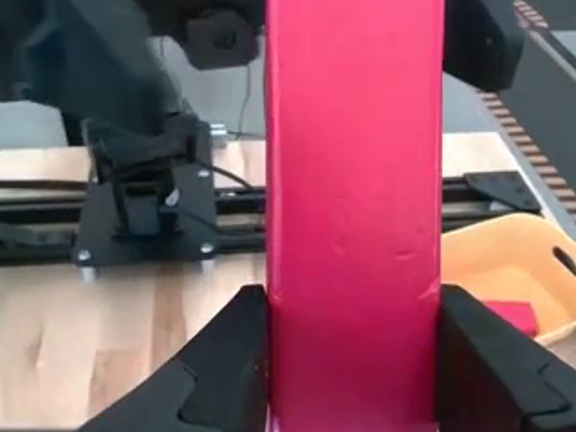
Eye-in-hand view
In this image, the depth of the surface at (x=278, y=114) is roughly 94 millimetres.
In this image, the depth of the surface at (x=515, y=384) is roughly 69 millimetres.
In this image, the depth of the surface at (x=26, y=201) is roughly 557 millimetres.
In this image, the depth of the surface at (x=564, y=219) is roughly 1921 millimetres.
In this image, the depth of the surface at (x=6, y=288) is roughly 502 millimetres.
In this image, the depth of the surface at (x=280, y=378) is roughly 97 millimetres.
